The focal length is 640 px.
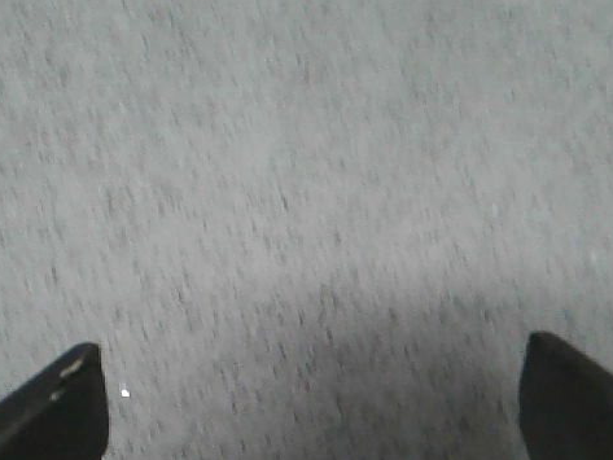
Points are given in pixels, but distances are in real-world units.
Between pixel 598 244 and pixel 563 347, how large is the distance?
0.657 ft

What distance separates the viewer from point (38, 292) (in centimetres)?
25.1

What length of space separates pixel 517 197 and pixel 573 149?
41mm

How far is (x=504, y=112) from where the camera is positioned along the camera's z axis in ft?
1.01

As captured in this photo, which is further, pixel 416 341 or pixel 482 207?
pixel 482 207

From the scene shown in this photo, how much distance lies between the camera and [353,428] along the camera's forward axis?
0.799ft

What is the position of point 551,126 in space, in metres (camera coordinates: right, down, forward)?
(0.119, -0.050, 0.308)

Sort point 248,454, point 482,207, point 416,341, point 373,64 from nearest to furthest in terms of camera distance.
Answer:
point 248,454, point 416,341, point 482,207, point 373,64

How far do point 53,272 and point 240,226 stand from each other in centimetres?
7.6

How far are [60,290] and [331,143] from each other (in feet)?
0.43

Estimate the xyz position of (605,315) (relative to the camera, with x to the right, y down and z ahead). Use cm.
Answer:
(12.7, 3.6, 27.3)

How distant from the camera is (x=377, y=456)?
0.24 metres

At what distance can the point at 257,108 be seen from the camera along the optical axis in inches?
11.59

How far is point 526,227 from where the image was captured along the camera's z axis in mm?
285

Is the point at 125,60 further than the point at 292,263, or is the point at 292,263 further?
the point at 125,60

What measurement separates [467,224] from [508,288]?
32 mm

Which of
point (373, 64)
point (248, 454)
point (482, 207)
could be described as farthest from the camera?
point (373, 64)

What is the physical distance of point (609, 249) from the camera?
0.28 metres

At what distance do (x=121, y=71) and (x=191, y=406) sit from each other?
0.506 feet

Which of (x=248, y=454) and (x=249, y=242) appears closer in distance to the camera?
(x=248, y=454)

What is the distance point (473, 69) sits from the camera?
317 millimetres

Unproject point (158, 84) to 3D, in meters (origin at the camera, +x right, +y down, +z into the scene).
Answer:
(-0.068, -0.067, 0.293)

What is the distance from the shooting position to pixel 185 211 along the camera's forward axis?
270 mm
